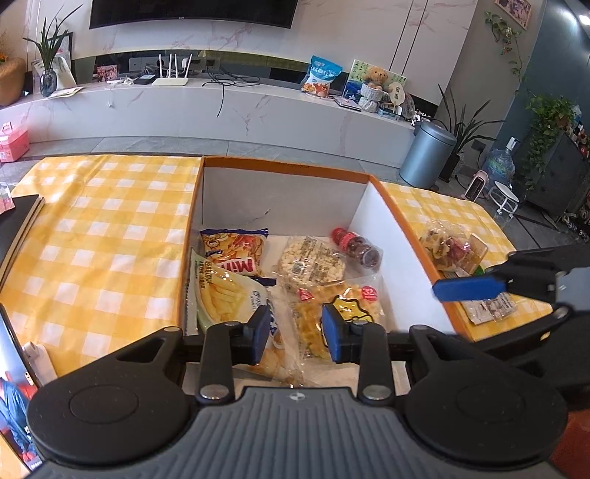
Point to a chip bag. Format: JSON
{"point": [236, 250]}
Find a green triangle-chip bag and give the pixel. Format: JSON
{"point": null}
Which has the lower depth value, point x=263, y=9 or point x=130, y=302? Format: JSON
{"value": "point x=130, y=302"}
